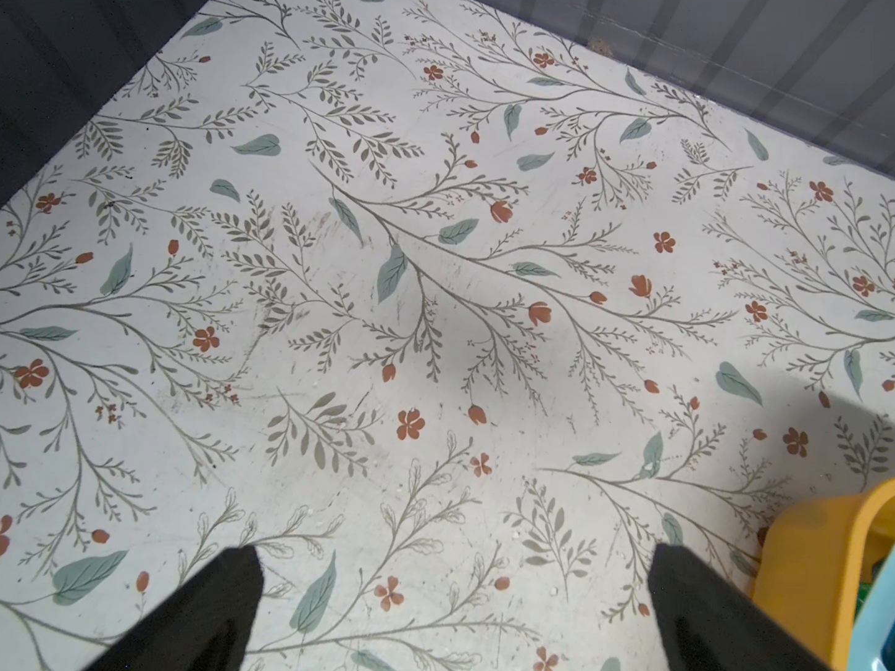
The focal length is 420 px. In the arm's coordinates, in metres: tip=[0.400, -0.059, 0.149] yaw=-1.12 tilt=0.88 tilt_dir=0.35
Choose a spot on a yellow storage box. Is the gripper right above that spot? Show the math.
Yellow storage box: at (808, 552)
Going straight down, the gripper lands at: (421, 541)
Offset right in the image ≈ 0.175 m
Offset up in the image ≈ -0.005 m
Image right, in the arm's axes = (cos(yaw), sin(yaw)) = (cos(-1.12), sin(-1.12)) = (0.436, -0.900)
Image up, in the arm's axes = (-sin(yaw), cos(yaw)) = (0.900, 0.436)
Move = offset right × image right + offset up × image up = 0.175 × (0.436, -0.900) + (-0.005) × (0.900, 0.436) = (0.072, -0.160) m
Target = tip + move = (0.400, -0.059) + (0.072, -0.160) = (0.472, -0.219) m
Distance to move = √(0.072² + (-0.160)²) = 0.175 m
Lined up (within 0.02 m)? 0.175 ≥ 0.02, so no
